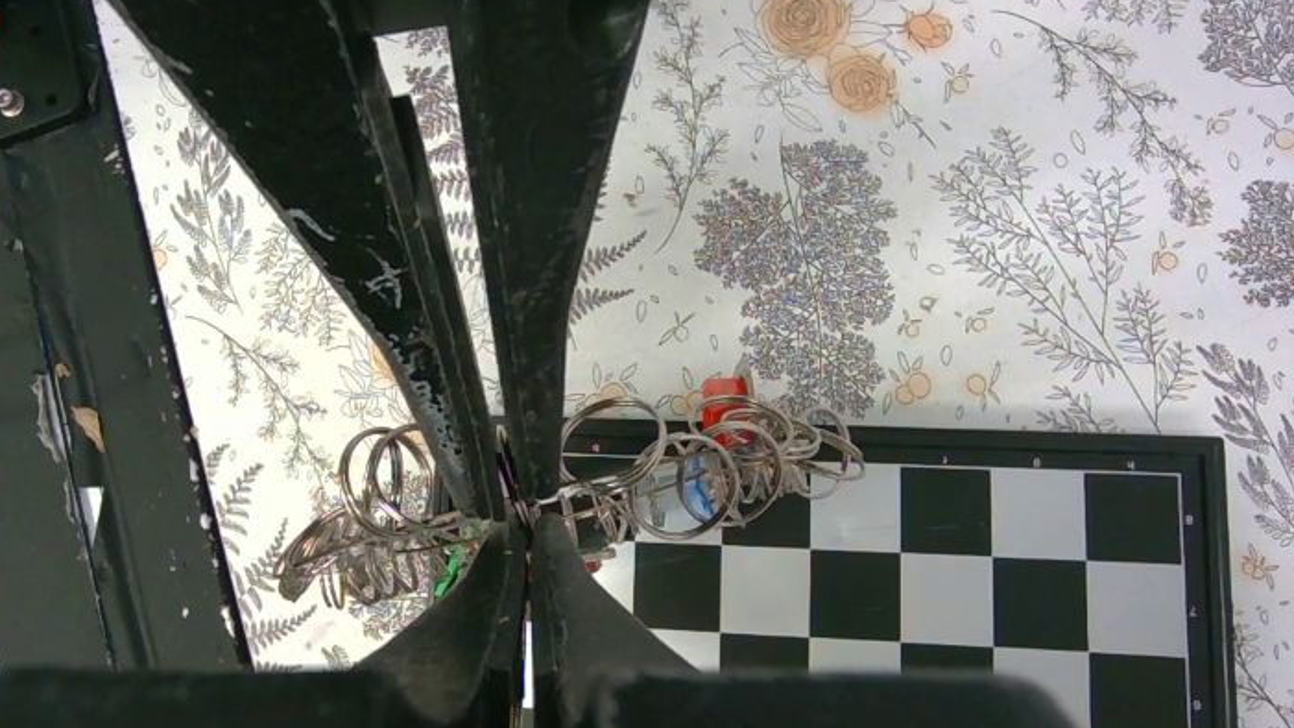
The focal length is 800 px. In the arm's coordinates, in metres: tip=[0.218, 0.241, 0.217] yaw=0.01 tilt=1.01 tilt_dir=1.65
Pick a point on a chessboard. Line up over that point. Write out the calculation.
Chessboard: pixel (1018, 553)
Going straight down, the gripper lands at: (590, 533)
Offset right in the picture ≈ 0.172 m
Offset up in the picture ≈ -0.010 m
Picture right, in the arm's axes = (cos(yaw), sin(yaw)) = (cos(0.01), sin(0.01)) = (1.000, 0.010)
Picture up, in the arm's axes = (-sin(yaw), cos(yaw)) = (-0.010, 1.000)
Move = offset right × picture right + offset up × picture up = 0.172 × (1.000, 0.010) + (-0.010) × (-0.010, 1.000) = (0.172, -0.008) m
Target = tip + move = (0.218, 0.241) + (0.172, -0.008) = (0.390, 0.233) m
Distance to move = √(0.172² + (-0.008)²) = 0.172 m
Lined up already (within 0.02 m)? 0.172 ≥ 0.02, so no
